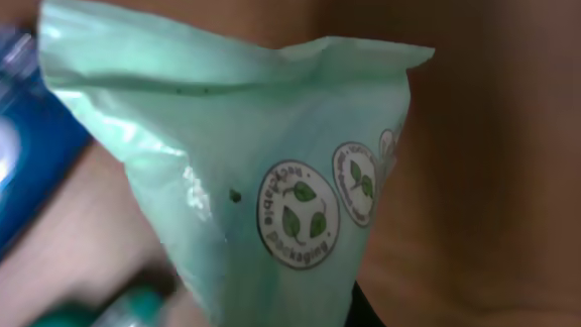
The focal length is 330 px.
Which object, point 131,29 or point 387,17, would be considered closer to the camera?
point 131,29

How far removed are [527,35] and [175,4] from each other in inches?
9.40

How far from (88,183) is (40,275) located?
56 mm

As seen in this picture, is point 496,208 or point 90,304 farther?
point 496,208

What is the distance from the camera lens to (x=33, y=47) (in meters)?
0.15

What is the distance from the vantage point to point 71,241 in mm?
175

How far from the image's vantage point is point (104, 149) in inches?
6.79

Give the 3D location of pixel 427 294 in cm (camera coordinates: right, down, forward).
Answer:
(10.2, 9.8, 24.4)

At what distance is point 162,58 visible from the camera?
0.217 feet

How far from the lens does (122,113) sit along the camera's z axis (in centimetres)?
6.2

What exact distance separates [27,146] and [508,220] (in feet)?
1.02

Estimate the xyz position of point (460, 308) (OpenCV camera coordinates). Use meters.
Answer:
(0.133, 0.113, 0.255)

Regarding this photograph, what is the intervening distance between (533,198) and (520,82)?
0.302 feet

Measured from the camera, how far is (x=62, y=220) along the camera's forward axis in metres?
0.17

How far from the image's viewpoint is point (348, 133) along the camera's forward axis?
0.07 metres

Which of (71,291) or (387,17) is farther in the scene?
(387,17)

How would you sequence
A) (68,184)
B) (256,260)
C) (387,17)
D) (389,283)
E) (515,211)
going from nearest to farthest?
1. (256,260)
2. (68,184)
3. (387,17)
4. (389,283)
5. (515,211)

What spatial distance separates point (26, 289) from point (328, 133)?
0.641 ft

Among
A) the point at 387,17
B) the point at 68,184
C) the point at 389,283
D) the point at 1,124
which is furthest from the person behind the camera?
the point at 389,283

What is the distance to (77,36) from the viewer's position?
2.45 inches

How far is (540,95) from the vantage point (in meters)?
0.24

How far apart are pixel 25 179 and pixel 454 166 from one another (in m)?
0.25

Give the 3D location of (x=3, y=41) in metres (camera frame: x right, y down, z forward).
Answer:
(-0.129, -0.055, 0.145)
